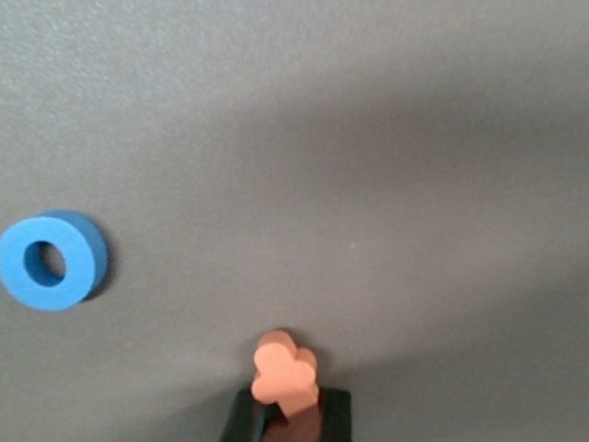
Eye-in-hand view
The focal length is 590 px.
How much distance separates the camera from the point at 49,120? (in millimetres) Roughly 149 millimetres.
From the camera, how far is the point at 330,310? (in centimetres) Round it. Roughly 15 centimetres.
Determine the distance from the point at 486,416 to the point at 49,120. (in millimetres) Roughly 138 millimetres.
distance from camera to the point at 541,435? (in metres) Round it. Roughly 0.16 metres.
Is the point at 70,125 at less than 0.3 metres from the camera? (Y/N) Y.
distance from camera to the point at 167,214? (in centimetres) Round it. Roughly 15 centimetres.
